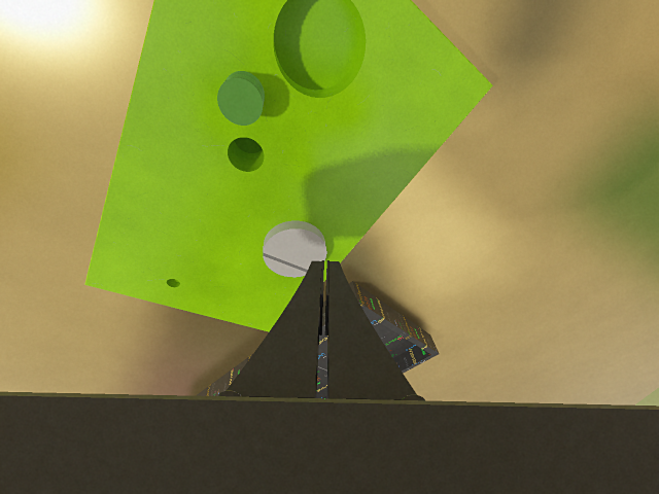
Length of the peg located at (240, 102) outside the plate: 0.016m
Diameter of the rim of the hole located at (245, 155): 0.017m
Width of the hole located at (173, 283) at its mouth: 0.008m
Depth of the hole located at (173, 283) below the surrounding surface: 0.005m
